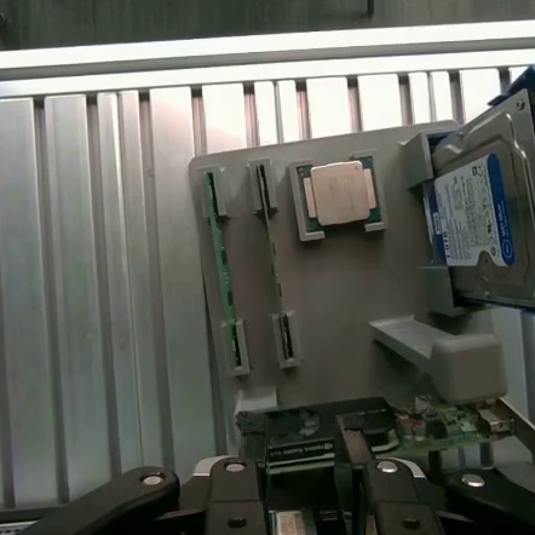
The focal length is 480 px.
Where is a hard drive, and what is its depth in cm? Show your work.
Location: (506, 199)
Edges: (500, 103), (523, 306)
Apparent span = sqrt((523 - 500)^2 + (306 - 103)^2) = 204 px
Actual span ≈ 10.2 cm
Depth = focal length * actual span / apparent span = 480 * 10.2 / 204 = 24.0 cm
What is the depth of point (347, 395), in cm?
34.6
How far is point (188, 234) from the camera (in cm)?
35.9
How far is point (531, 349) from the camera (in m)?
0.366
